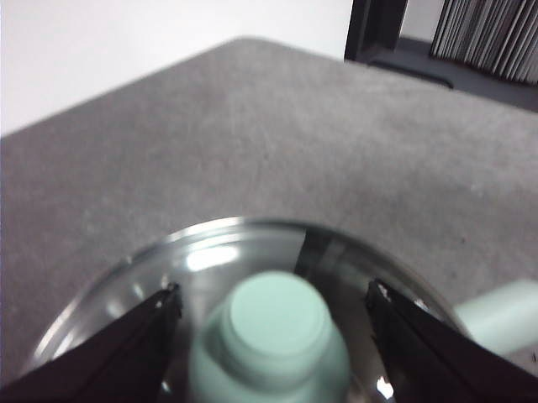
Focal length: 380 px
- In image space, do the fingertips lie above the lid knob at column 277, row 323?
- Yes
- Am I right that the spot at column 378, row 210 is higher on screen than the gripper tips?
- Yes
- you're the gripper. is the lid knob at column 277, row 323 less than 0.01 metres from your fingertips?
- No
